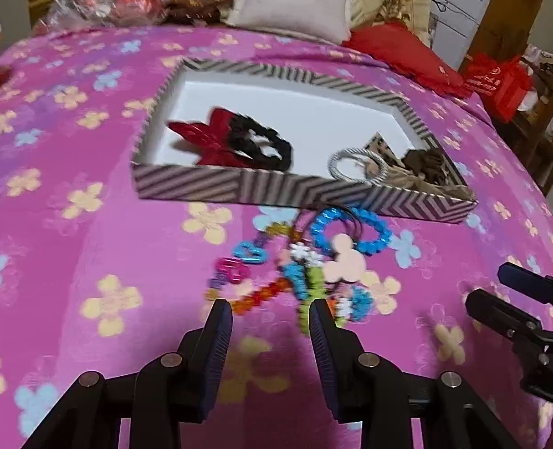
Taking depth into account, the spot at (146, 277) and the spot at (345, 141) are 25 cm apart.
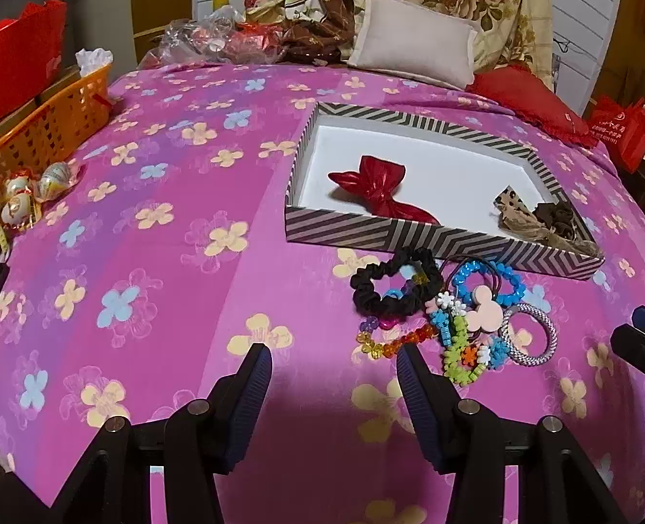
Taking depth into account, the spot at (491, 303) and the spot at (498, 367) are 5 cm apart.
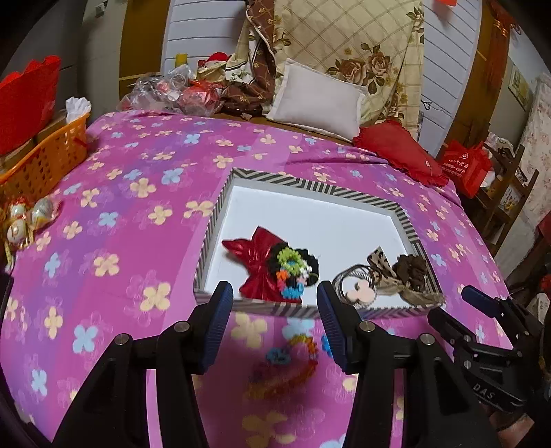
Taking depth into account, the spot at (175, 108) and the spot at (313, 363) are 89 cm apart.
